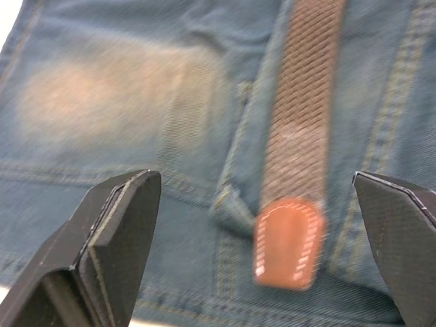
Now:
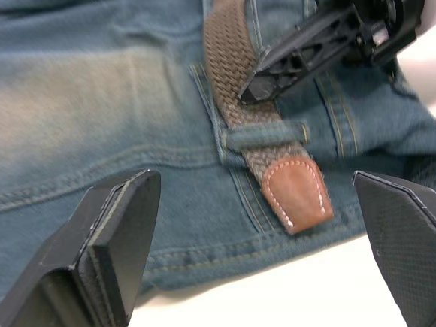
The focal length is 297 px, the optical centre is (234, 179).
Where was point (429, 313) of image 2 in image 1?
on the gripper
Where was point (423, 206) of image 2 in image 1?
on the gripper
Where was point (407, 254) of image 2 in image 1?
on the gripper
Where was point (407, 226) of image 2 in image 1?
on the gripper
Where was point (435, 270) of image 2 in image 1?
on the gripper
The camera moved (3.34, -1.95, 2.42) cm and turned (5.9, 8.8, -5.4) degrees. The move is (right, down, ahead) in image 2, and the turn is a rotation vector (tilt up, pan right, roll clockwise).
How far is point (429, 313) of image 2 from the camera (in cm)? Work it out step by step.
In image 1: it moves with the camera, so can't triangulate
Estimated depth ≈ 6.7 cm
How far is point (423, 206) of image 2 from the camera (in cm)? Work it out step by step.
In image 1: it moves with the camera, so can't triangulate
Estimated depth ≈ 7.0 cm
